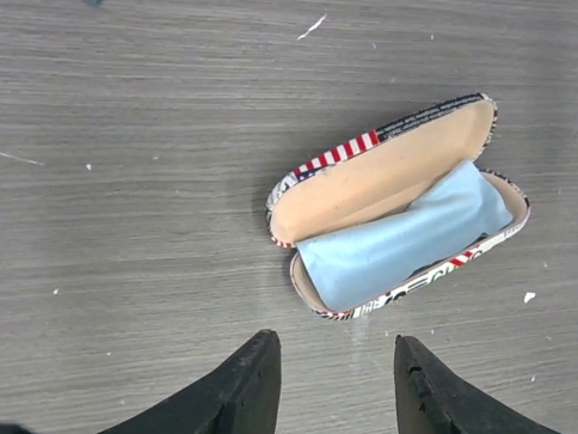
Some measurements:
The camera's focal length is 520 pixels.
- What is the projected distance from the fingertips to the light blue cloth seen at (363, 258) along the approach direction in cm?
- 13.5cm
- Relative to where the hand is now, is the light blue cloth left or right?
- Right
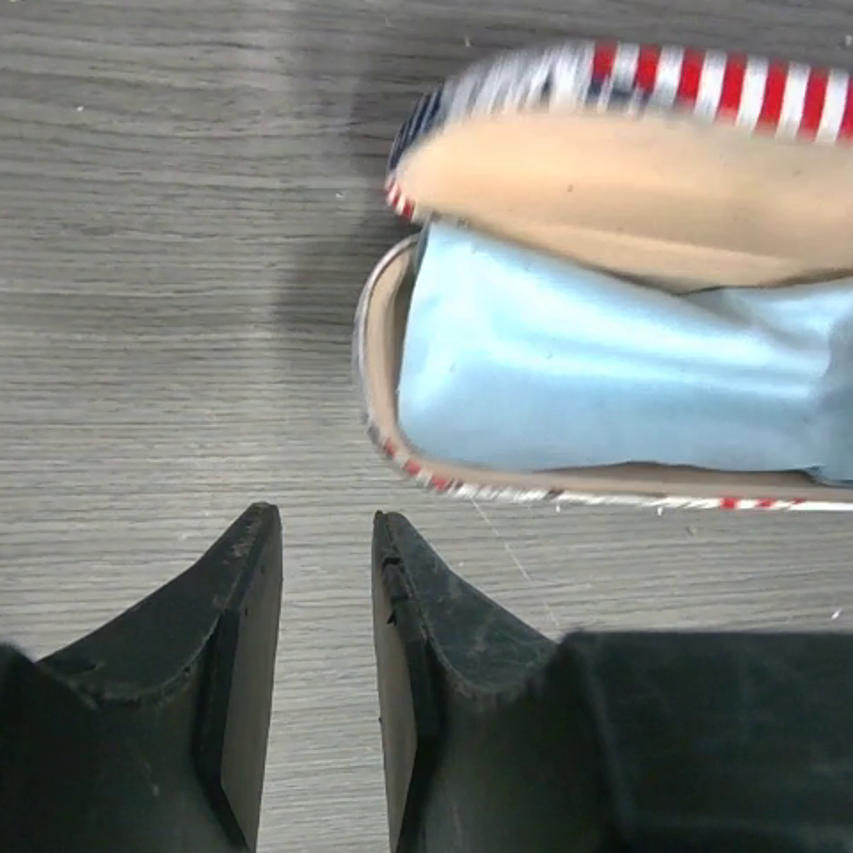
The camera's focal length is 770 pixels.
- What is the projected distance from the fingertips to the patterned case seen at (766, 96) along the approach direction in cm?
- 3.7cm
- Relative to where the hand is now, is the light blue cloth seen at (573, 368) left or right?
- Right
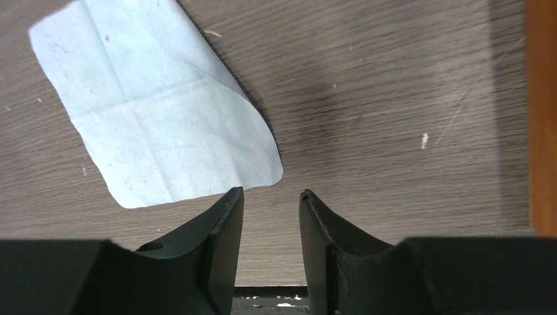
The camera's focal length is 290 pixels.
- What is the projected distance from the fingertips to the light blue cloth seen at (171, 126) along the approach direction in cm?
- 5.0cm
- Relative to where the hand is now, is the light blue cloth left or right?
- Left
